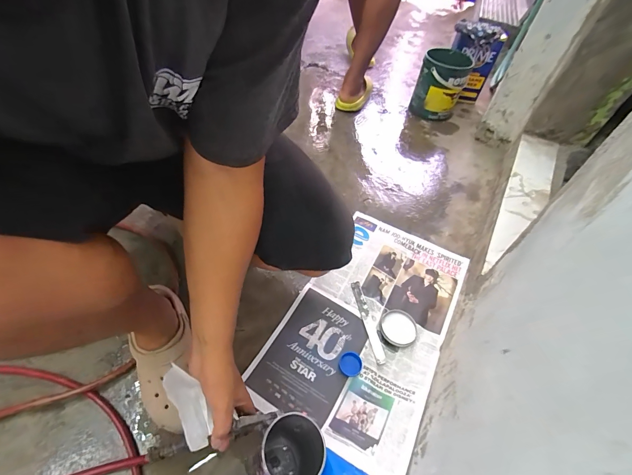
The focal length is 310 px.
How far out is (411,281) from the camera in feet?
2.48

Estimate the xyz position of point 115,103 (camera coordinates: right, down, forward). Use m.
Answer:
(-0.151, -0.101, 0.235)

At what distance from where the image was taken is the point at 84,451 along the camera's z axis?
0.51 metres

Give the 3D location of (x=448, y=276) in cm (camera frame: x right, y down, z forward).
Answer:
(32.6, 9.5, 76.7)

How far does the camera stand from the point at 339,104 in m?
1.23

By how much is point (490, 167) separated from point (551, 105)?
0.765ft

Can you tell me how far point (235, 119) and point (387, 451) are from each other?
0.54 metres

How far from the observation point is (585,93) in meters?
0.85

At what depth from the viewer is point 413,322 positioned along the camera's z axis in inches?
26.90

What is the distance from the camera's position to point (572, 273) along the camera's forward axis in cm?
34.1

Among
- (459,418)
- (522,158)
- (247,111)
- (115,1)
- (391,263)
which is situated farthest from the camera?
(522,158)

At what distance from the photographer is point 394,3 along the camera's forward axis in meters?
1.05

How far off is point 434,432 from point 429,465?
0.05 metres

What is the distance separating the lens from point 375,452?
0.50 m

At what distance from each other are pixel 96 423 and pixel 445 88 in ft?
4.40

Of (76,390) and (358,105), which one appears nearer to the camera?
(76,390)

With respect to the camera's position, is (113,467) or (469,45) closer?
(113,467)

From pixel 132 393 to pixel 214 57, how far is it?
1.886 feet

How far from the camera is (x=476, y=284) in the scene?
0.62m

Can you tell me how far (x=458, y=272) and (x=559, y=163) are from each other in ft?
1.57

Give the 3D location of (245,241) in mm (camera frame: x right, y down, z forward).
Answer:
(-89, 5, 392)

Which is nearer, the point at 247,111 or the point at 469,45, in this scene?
the point at 247,111

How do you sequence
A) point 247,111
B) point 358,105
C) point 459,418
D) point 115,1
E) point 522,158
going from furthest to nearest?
point 358,105 > point 522,158 > point 459,418 > point 247,111 > point 115,1
